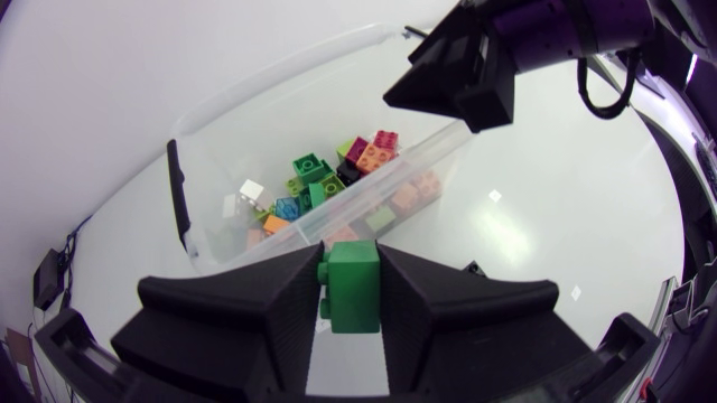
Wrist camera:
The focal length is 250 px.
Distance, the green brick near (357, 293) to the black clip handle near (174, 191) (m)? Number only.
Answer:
0.148
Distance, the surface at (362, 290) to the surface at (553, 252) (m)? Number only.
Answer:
0.325
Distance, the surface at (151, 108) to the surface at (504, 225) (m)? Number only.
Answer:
0.648
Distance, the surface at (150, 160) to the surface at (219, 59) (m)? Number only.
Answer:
0.280
